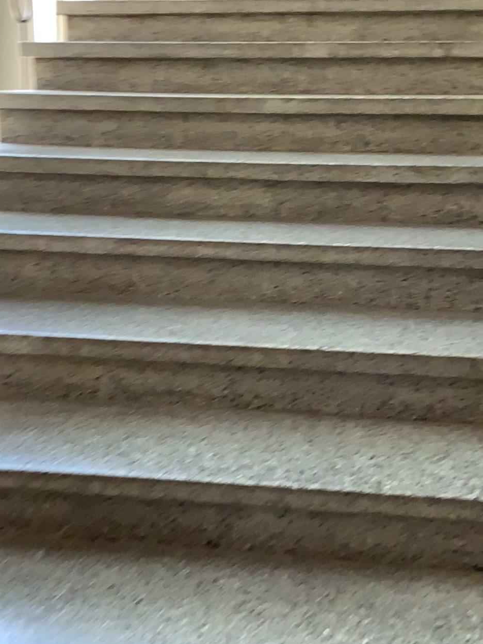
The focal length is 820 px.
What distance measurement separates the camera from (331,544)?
4.89ft

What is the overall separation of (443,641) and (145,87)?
75.1 inches

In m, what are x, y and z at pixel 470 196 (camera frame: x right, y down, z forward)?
(0.60, -0.33, 2.17)

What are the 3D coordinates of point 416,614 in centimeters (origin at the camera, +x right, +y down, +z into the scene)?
(28, 48, 136)

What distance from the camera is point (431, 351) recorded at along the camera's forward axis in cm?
169

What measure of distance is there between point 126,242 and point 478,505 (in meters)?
1.01

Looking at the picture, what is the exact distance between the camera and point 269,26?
2870 millimetres

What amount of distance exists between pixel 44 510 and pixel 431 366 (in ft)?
2.64

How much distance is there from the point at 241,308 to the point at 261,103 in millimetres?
846

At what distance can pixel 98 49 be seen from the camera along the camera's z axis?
2.82 meters

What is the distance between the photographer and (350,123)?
8.15 feet

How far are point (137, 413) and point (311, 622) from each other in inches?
23.2

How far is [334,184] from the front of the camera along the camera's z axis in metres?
2.19

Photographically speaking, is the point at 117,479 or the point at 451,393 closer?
the point at 117,479

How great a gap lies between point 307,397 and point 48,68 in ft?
5.40

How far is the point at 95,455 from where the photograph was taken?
155 cm

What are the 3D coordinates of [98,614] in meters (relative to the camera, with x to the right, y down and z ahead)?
(-0.23, 0.47, 1.33)

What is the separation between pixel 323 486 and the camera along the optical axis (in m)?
1.45

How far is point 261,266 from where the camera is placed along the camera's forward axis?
198cm
